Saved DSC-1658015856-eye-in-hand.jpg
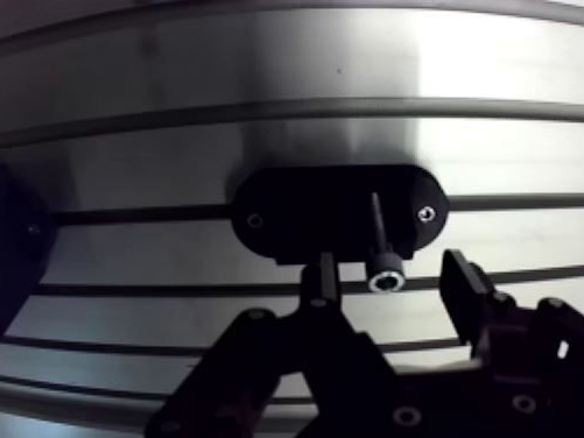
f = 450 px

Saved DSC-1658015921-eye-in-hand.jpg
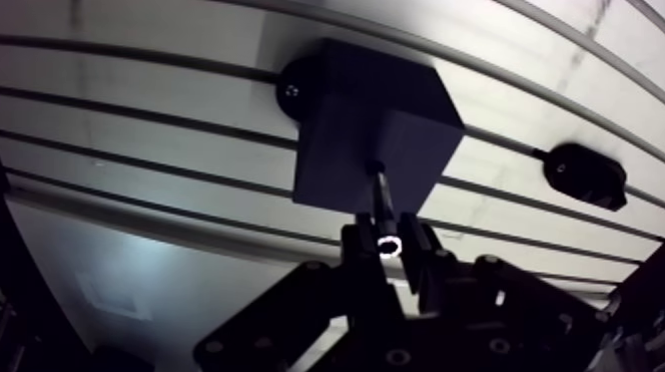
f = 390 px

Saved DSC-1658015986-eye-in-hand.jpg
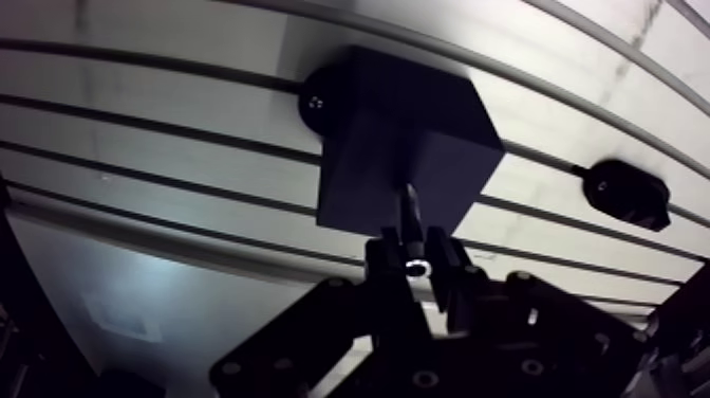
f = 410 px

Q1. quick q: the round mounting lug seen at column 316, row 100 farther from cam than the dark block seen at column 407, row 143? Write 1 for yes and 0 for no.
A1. 1

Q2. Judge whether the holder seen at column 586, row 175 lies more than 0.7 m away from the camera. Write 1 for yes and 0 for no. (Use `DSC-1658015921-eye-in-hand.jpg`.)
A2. 0

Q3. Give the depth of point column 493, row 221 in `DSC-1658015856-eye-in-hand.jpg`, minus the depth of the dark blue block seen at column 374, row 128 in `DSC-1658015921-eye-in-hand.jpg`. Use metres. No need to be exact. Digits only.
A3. 0.03

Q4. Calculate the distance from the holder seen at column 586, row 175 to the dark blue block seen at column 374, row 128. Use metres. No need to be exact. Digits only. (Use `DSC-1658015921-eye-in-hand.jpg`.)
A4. 0.21

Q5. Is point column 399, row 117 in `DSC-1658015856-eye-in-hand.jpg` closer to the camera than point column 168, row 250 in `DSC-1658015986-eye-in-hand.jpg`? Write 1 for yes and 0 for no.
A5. 1

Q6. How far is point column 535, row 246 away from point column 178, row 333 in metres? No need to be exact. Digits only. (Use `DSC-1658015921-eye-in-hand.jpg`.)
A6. 0.47

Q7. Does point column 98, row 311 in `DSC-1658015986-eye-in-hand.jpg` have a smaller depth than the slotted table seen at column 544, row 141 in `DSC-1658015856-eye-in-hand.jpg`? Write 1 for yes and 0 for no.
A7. 0

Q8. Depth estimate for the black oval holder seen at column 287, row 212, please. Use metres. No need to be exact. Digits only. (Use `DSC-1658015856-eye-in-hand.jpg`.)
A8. 0.21

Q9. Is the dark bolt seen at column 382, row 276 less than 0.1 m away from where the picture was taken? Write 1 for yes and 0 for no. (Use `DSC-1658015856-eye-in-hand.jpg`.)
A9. 0

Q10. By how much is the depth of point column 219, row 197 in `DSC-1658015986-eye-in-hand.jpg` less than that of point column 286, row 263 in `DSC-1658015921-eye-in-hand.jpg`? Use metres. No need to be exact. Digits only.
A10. 0.06

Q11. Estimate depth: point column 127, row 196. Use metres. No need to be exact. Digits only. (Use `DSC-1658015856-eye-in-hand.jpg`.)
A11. 0.22

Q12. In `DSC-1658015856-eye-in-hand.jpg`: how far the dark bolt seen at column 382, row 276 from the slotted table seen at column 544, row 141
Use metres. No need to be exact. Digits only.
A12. 0.11

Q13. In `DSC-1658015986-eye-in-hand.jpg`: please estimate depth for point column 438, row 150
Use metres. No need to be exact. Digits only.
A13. 0.18

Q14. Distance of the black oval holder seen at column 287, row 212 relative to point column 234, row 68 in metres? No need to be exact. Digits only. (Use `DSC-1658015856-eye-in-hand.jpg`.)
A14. 0.07

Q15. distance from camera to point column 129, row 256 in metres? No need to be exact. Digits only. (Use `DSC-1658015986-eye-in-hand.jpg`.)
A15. 0.34

